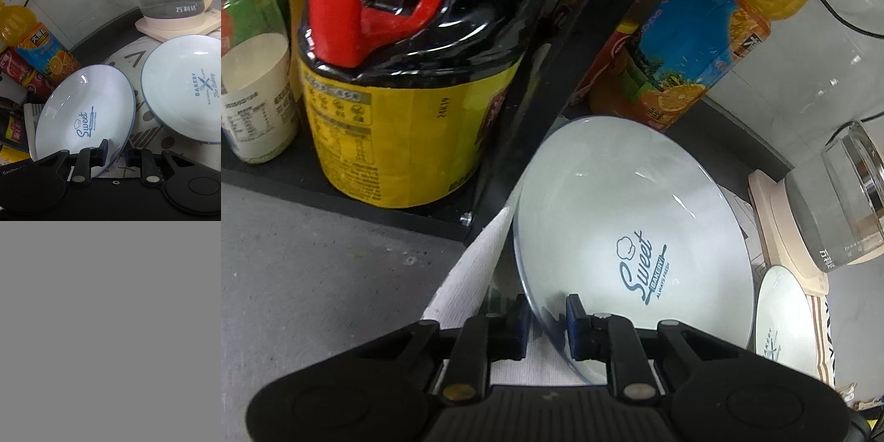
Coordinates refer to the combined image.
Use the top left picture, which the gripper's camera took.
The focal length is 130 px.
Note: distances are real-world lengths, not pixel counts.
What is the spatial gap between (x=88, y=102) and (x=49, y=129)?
91 mm

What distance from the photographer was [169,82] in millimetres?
159

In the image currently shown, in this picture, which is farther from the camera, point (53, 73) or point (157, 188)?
point (53, 73)

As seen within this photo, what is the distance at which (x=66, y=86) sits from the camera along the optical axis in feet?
0.78

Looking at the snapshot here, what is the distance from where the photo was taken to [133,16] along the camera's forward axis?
0.27m

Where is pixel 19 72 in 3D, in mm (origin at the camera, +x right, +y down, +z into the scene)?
(-205, -85, 220)

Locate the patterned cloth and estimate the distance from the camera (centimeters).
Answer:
[146,127], 15.8 centimeters

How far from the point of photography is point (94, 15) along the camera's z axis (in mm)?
255

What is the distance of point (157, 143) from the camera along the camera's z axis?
14.1 cm

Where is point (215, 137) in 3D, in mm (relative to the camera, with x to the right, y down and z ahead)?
(103, 26, 91)

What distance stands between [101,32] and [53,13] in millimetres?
136

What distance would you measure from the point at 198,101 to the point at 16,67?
0.34 m

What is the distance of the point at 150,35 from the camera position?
0.22m

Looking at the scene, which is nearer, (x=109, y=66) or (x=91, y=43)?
(x=109, y=66)

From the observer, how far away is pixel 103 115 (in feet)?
0.65

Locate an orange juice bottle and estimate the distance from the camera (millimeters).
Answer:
(27, 34), 160 millimeters

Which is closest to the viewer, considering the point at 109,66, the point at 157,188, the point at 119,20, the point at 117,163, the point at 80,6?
the point at 157,188

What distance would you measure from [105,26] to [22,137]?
1.043ft

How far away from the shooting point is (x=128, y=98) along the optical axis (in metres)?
0.16
